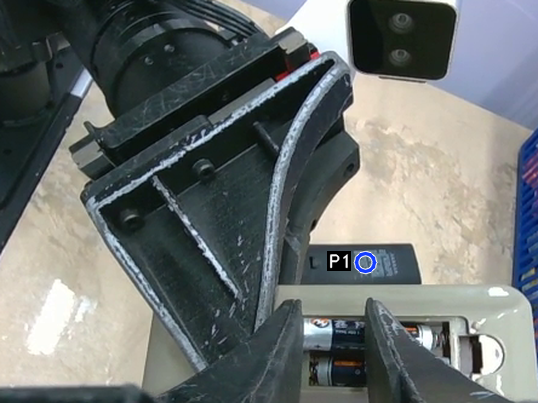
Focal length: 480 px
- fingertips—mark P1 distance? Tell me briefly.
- About 31.0 cm straight-line.
